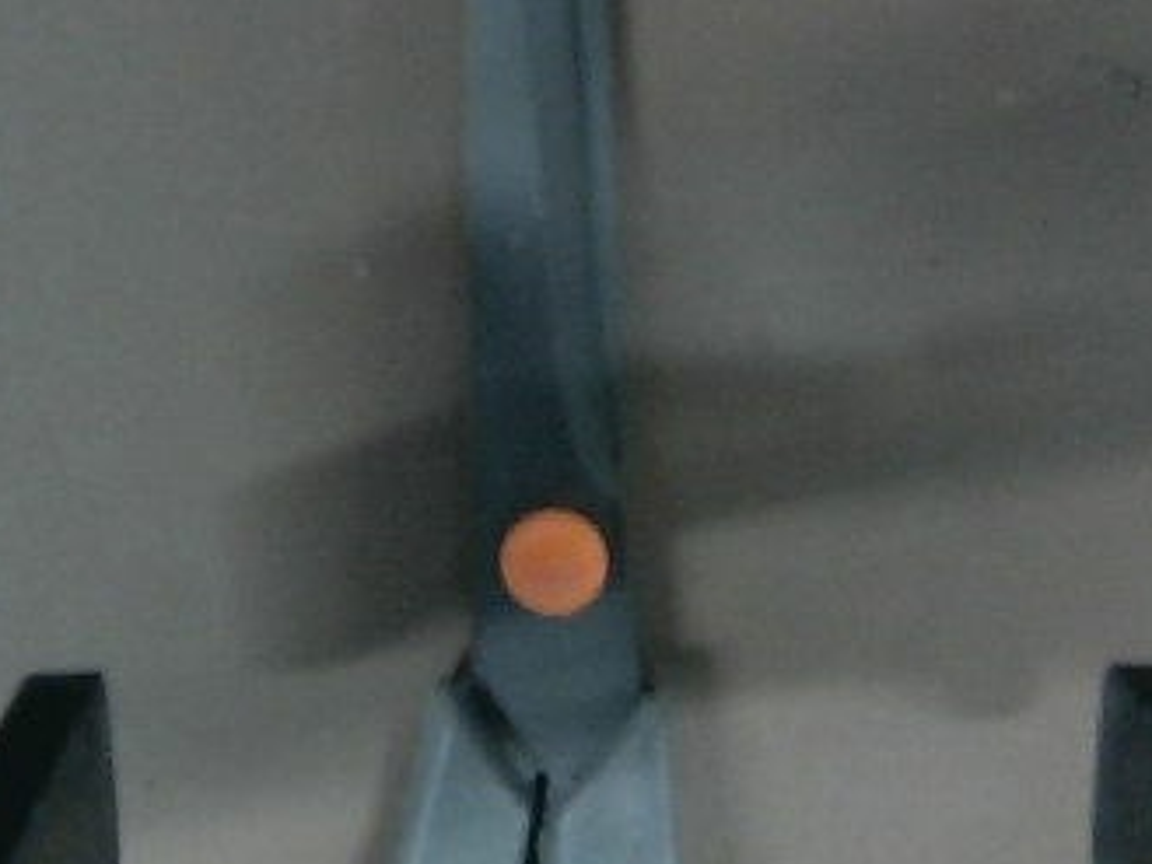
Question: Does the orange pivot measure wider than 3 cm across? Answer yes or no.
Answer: no

